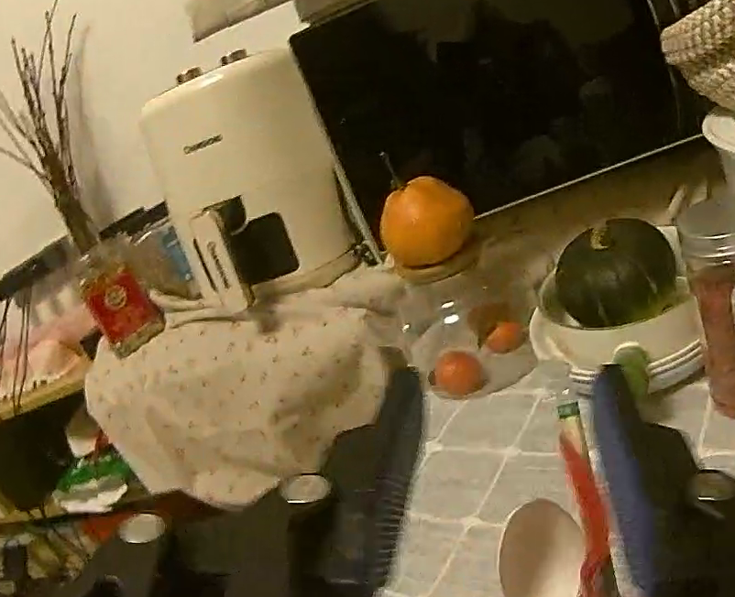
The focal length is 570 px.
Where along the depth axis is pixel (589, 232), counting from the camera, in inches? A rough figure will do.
16
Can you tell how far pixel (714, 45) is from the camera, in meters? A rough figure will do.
0.27
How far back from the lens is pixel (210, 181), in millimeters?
626
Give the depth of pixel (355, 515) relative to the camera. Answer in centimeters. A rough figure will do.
8
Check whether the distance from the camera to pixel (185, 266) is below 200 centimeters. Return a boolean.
True
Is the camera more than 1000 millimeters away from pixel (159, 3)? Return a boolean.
False
